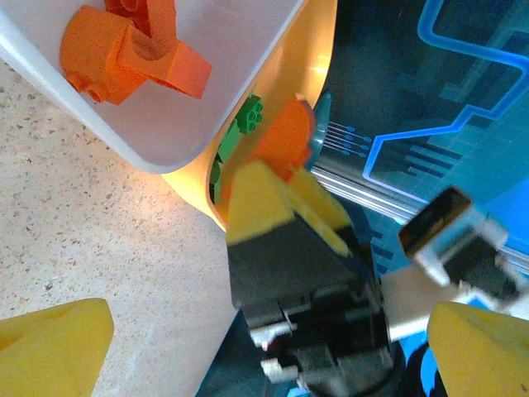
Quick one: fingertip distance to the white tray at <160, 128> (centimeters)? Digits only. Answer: 14.4
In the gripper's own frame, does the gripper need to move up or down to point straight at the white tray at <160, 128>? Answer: up
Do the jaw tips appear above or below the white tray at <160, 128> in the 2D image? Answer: below
